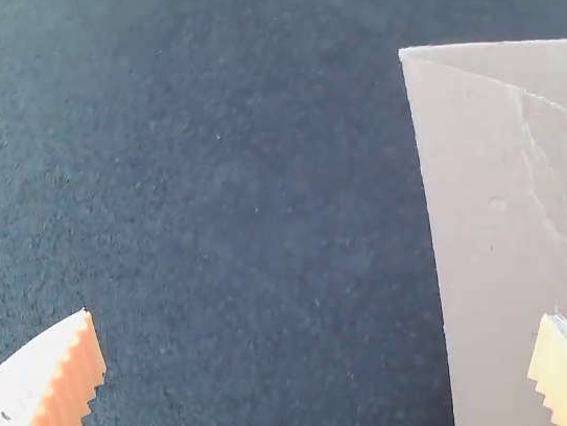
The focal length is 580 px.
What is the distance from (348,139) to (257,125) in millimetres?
51

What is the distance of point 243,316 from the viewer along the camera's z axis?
0.272m

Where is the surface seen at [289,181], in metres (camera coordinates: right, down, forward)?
(0.003, -0.017, 0.303)

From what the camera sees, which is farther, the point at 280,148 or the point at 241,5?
the point at 241,5

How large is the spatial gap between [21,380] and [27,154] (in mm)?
245

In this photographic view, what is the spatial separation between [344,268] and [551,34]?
0.238 meters

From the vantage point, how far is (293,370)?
0.262 meters

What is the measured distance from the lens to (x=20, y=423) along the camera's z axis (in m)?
0.087

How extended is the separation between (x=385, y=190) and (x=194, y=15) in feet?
0.569

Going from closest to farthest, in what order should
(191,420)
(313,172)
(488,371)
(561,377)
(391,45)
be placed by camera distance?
(561,377) → (488,371) → (191,420) → (313,172) → (391,45)

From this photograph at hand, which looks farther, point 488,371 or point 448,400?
point 448,400

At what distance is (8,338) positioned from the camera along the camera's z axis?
264mm

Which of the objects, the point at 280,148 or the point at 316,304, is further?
the point at 280,148

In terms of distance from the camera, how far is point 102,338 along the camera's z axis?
0.266 metres

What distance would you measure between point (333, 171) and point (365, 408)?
0.125m

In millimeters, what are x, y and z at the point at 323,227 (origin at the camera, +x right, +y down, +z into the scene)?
(20, 7, 292)

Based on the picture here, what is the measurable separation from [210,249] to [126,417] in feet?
0.312

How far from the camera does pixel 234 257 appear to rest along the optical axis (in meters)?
0.285

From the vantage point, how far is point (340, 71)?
1.097 feet

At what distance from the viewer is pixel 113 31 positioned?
13.80 inches

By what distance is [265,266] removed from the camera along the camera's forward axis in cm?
28.3

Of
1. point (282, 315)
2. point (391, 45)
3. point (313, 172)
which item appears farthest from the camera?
point (391, 45)

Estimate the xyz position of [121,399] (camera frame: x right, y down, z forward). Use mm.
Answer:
(-79, 88, 254)
